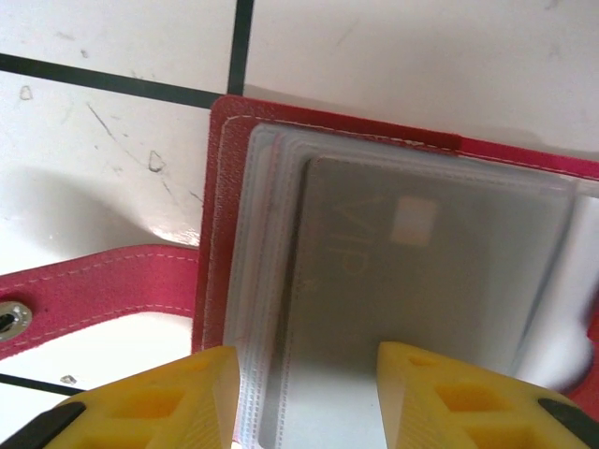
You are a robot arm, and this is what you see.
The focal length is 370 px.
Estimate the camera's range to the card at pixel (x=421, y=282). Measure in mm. around 86 millimetres
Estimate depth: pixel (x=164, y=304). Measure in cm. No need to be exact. around 11 centimetres
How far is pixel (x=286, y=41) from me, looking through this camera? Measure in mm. around 83 millimetres
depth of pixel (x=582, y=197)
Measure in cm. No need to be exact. around 8 centimetres
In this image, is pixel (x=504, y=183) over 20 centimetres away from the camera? no
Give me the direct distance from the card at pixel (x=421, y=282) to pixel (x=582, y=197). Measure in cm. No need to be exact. around 4 centimetres
